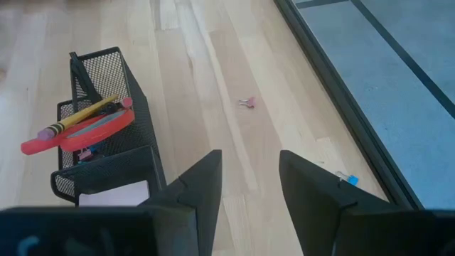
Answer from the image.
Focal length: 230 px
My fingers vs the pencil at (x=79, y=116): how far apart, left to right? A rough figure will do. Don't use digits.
Left thirteen centimetres.
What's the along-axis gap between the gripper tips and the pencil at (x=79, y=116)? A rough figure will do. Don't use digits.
Eight centimetres.
